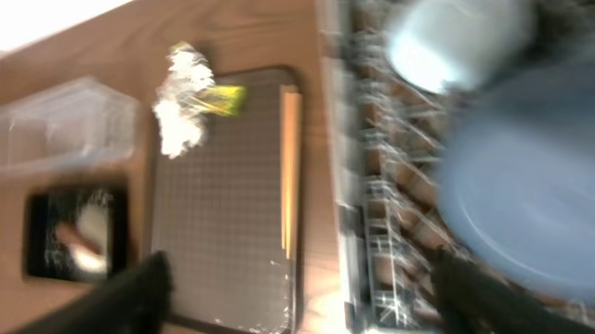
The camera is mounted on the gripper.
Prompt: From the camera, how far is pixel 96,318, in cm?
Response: 6.1 cm.

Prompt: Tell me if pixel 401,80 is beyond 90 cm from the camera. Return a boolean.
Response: False

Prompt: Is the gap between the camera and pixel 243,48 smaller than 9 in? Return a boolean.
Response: False

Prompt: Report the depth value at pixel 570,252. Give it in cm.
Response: 21.9 cm.

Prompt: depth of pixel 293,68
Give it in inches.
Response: 18.0 in.

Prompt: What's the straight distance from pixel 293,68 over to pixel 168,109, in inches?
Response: 8.2 in.

